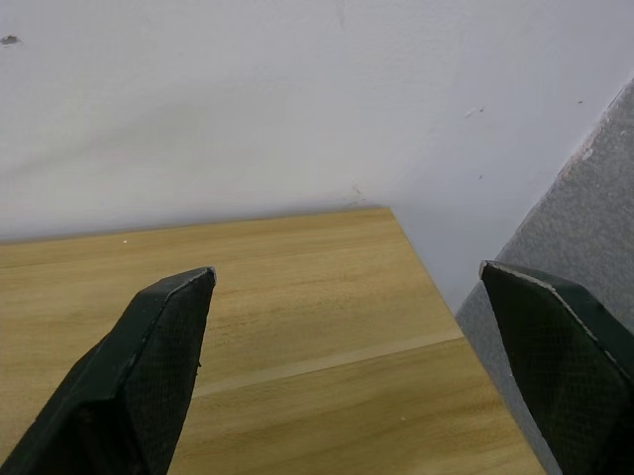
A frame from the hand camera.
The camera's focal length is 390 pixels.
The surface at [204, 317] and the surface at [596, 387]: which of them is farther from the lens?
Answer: The surface at [204, 317].
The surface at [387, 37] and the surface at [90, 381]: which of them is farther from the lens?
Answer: The surface at [387, 37].
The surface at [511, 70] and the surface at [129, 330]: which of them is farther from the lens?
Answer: The surface at [511, 70].
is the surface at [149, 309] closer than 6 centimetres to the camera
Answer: No.
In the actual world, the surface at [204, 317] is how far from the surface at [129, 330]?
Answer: 2.8 centimetres.
